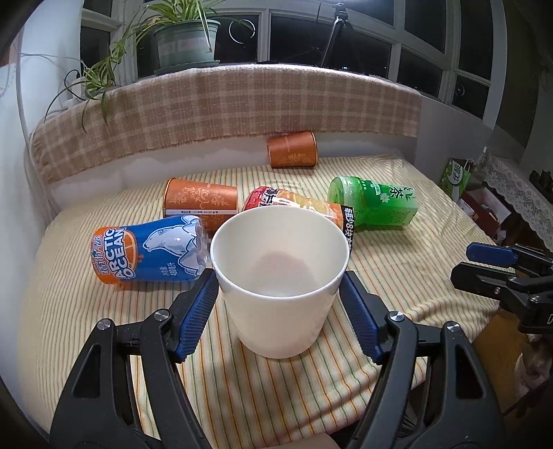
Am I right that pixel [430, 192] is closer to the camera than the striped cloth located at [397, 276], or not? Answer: No.
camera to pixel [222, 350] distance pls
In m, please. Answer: 0.15 meters.
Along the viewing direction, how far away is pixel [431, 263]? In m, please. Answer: 0.23 meters.
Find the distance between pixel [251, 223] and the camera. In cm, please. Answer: 14 centimeters.
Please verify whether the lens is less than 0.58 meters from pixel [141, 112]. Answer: Yes.
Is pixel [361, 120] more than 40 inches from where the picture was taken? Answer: No.
